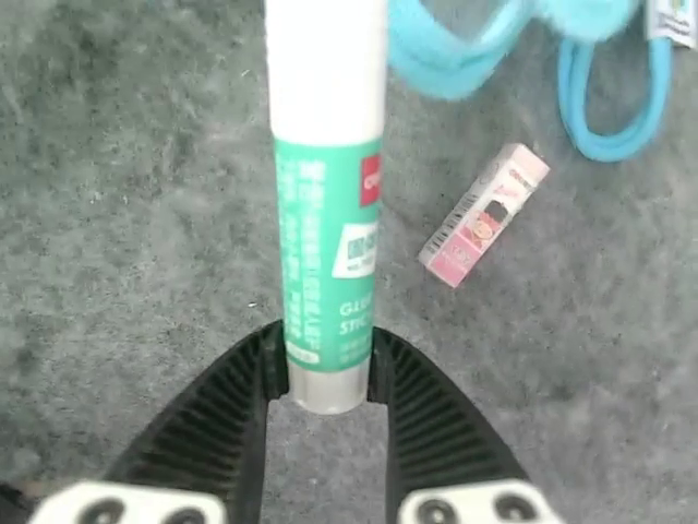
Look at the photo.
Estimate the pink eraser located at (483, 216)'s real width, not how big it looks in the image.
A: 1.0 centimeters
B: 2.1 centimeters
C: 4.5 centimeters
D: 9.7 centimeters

B

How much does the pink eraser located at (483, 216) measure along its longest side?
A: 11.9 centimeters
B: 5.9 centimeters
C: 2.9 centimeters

B

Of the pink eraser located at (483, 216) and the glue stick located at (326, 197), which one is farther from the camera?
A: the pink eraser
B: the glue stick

A

